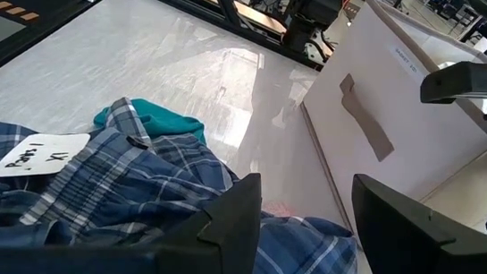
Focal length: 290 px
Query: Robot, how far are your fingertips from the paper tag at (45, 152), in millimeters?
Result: About 151 millimeters from the paper tag at (45, 152).
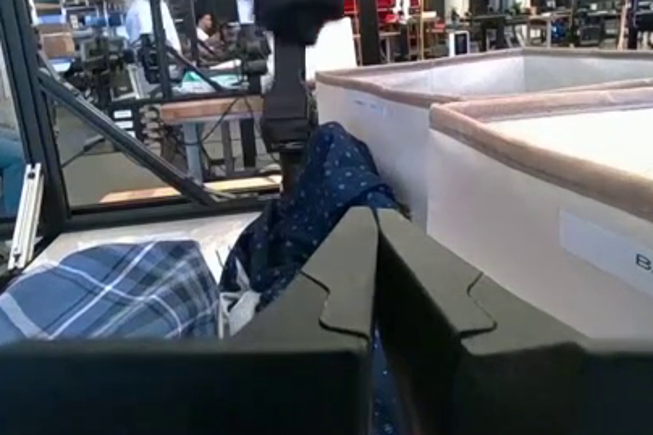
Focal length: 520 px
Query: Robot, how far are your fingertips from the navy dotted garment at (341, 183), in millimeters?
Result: About 281 millimeters from the navy dotted garment at (341, 183).
